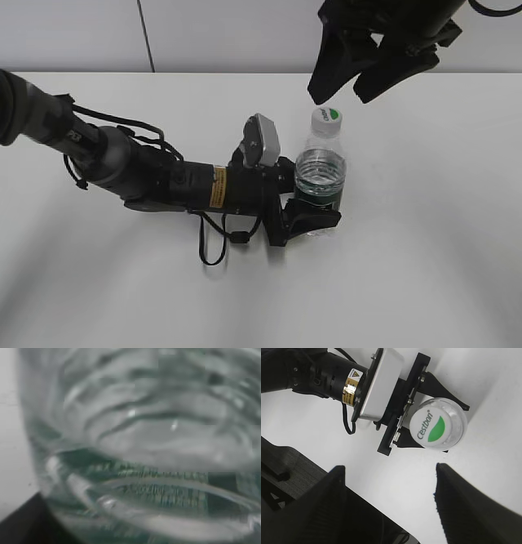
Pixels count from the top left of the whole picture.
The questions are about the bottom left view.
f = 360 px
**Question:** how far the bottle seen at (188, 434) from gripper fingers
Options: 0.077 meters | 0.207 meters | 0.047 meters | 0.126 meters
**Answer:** 0.077 meters

